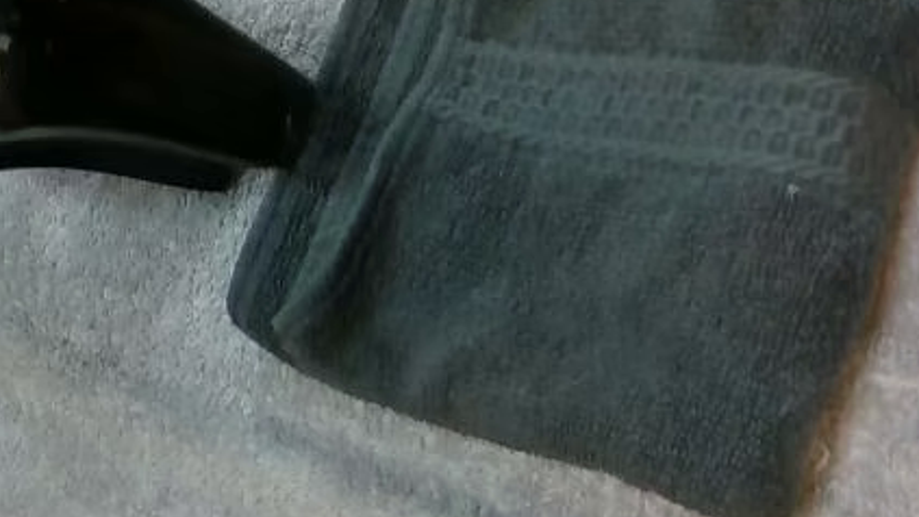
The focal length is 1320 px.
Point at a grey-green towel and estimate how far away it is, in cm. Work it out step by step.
Position in the image: (581, 222)
Edges: (336, 37), (890, 228)
Size in pixels = √((890 − 336)² + (228 − 37)²) = 586 px
Real size ≈ 16.0 cm
Distance = focal length × real size / size in pixels = 1320 × 16.0 / 586 = 36.0 cm
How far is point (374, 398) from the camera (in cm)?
35.8
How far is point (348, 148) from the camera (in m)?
0.371
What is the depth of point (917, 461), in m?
0.300
